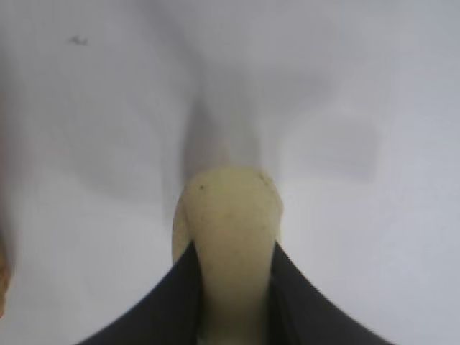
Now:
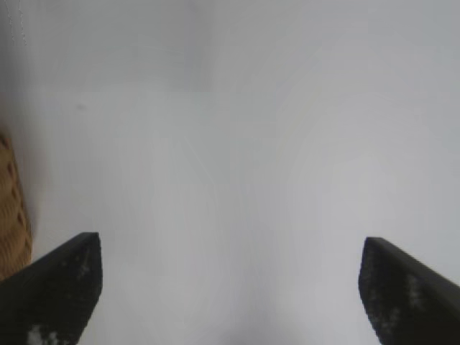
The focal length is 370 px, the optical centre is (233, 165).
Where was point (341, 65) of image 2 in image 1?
out of view
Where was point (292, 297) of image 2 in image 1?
out of view
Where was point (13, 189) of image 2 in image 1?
out of view
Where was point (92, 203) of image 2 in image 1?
[104, 223]
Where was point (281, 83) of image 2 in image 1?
out of view
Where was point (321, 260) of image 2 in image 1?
out of view
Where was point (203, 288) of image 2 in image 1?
out of view
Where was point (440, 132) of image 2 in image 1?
out of view
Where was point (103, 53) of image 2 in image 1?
out of view
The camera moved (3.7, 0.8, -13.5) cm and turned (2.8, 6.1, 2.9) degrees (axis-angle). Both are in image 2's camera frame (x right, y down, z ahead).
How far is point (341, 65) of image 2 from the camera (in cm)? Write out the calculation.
Match in image 1: out of view, so can't triangulate
Depth ~ 26.7 cm
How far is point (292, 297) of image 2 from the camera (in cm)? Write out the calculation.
Match in image 1: out of view, so can't triangulate
Depth ~ 33.1 cm
